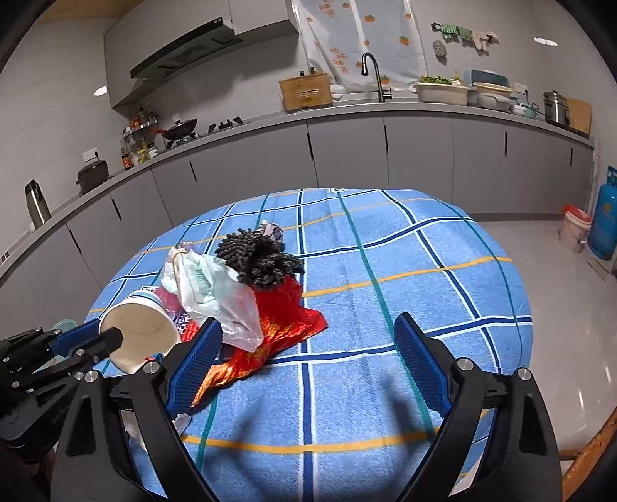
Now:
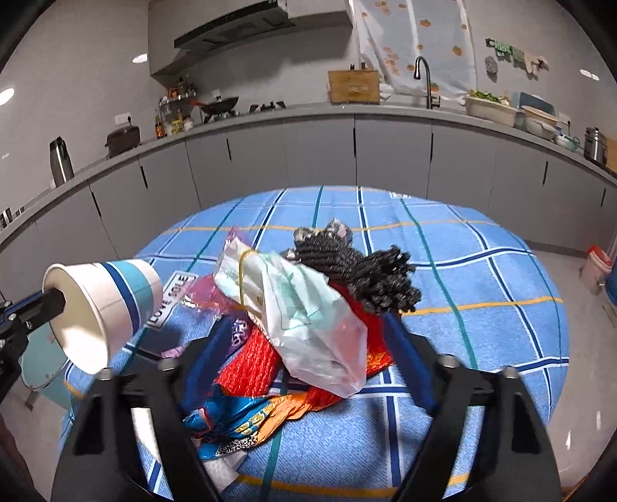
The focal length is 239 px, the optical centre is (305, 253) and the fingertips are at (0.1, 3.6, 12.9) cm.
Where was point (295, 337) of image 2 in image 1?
[208, 307]
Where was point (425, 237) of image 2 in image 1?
[354, 223]
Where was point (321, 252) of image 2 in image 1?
[232, 246]
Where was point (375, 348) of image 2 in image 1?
[285, 321]
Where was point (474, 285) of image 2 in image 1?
[399, 258]
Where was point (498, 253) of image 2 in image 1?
[428, 224]
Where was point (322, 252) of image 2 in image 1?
[232, 246]
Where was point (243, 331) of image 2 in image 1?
[188, 321]
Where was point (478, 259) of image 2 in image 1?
[406, 234]
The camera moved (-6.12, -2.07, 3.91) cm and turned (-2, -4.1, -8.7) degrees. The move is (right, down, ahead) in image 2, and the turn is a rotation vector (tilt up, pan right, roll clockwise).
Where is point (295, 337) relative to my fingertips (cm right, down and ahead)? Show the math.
Match in image 1: (208, 307)
Lens distortion: too large to triangulate
Depth by eye ≈ 11.7 cm
Right of the camera ≈ -0.5 cm
Down from the camera ≈ 4.3 cm
Offset = (right, down, depth) − fingertips = (-0.5, 4.3, 11.7) − (0.1, 3.6, 12.9) = (-0.6, 0.7, -1.2) cm
If I closed now, would that point be between the fingertips? yes
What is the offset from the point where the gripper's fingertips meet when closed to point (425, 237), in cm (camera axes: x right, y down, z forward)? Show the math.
Match in image 1: (354, 223)
Lens distortion: too large to triangulate
Depth by eye ≈ 29.6 cm
Right of the camera ≈ 16.4 cm
Down from the camera ≈ -2.1 cm
Offset = (right, down, depth) − fingertips = (16.4, -2.1, 29.6) − (0.1, 3.6, 12.9) = (16.3, -5.7, 16.7) cm
If I closed now, would that point be between the fingertips? no
